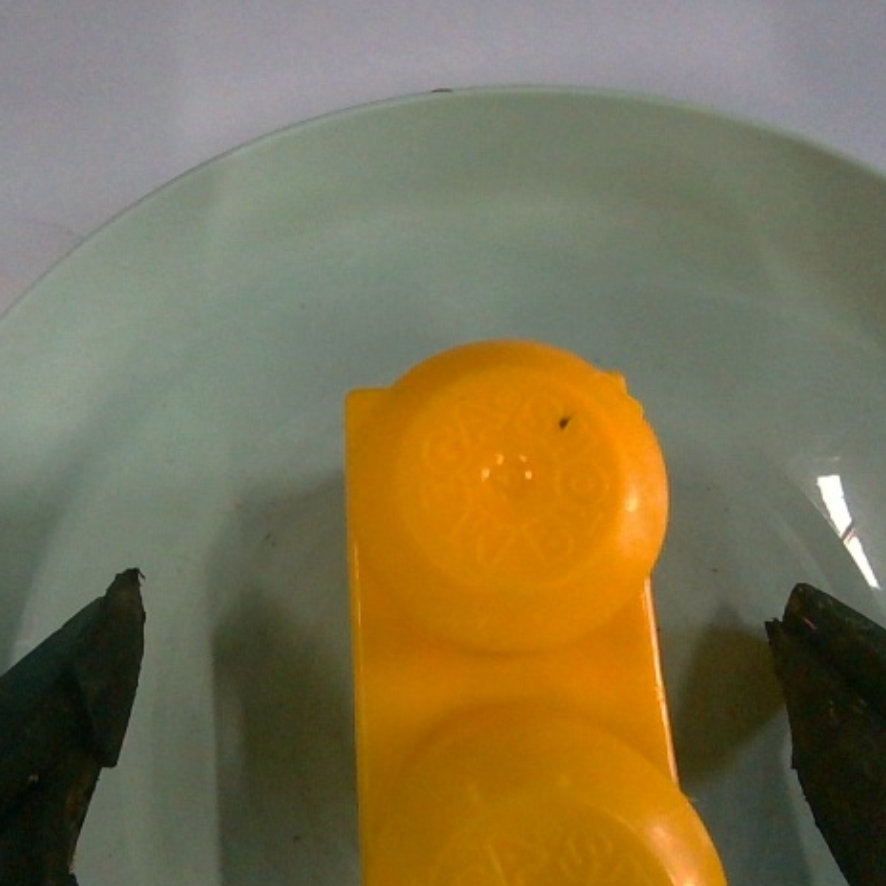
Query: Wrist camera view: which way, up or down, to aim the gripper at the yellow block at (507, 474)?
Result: up
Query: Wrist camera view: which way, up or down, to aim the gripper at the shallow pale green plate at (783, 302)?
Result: up
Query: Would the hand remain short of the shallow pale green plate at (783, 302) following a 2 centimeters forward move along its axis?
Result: yep
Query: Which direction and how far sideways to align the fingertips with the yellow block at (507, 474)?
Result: right 0.2 centimeters
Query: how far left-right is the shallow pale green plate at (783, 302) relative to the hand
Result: right 5.2 centimeters
